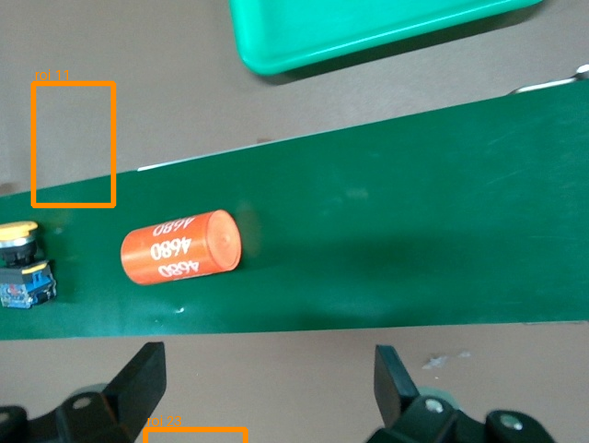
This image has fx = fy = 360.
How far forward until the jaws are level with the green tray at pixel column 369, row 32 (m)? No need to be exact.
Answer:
0.15 metres
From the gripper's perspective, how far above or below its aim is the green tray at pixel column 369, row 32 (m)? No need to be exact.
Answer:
Up 0.20 metres
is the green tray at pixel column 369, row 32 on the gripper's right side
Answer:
Yes
